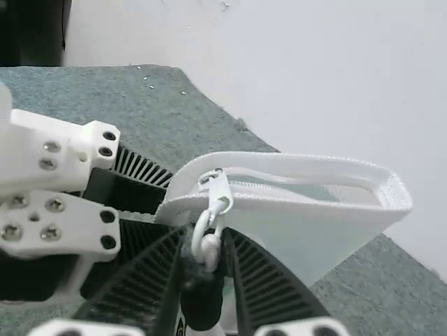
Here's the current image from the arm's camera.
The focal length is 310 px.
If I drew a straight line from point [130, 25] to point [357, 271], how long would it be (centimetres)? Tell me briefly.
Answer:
The distance of point [130, 25] from point [357, 271] is about 79.4 centimetres.
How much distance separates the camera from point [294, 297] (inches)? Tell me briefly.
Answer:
Measured from the camera, point [294, 297] is 3.4 inches away.
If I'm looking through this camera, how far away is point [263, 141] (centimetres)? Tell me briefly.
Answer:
The depth of point [263, 141] is 57.1 centimetres.
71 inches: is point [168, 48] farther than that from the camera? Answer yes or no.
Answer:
No.
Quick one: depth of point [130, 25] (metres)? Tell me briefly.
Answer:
The distance from the camera to point [130, 25] is 0.837 metres.
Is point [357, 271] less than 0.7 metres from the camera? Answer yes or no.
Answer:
Yes.
